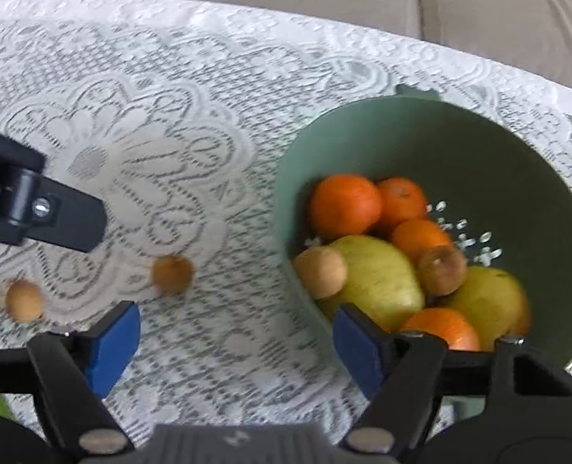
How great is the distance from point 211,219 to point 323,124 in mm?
107

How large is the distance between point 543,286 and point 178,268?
0.770 ft

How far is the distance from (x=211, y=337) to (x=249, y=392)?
4.2cm

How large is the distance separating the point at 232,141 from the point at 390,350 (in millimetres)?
295

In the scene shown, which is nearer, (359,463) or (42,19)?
(359,463)

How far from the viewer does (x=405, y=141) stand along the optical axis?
304 millimetres

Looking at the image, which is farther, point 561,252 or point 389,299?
point 561,252

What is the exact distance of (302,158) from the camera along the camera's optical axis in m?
0.265

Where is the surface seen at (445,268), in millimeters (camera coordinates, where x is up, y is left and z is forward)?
(-20, -86, 234)

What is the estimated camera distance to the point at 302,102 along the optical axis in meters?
0.405

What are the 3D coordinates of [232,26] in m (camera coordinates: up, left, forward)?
(0.233, 0.058, 0.478)

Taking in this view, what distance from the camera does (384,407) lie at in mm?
71

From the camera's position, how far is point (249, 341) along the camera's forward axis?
269 mm

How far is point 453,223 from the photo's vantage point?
0.330 m

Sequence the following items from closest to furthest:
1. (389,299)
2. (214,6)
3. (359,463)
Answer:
1. (359,463)
2. (389,299)
3. (214,6)

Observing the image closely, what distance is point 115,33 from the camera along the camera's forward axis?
455 millimetres

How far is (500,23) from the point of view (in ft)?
1.887

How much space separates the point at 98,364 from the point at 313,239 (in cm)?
20.8

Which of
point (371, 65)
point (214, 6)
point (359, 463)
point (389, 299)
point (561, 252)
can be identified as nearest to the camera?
point (359, 463)

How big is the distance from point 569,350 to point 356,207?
0.149 m

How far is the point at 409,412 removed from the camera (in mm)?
69

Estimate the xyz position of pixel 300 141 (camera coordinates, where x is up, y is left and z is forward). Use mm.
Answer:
(52, -8, 256)

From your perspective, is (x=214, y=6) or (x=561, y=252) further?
(x=214, y=6)
